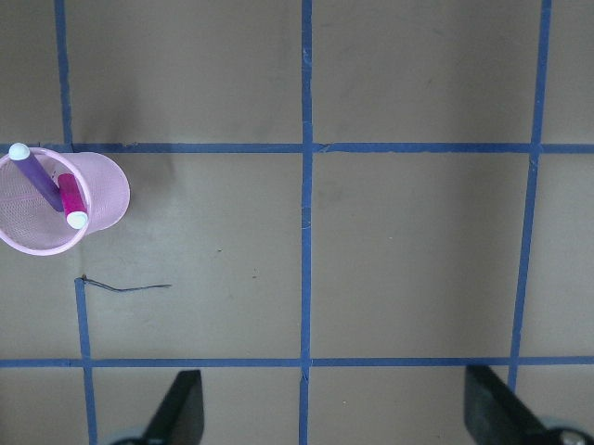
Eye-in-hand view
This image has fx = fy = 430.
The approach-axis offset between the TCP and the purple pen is 18.4 centimetres.
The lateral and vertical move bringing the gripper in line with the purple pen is 22.9 centimetres to the left and 9.2 centimetres up.
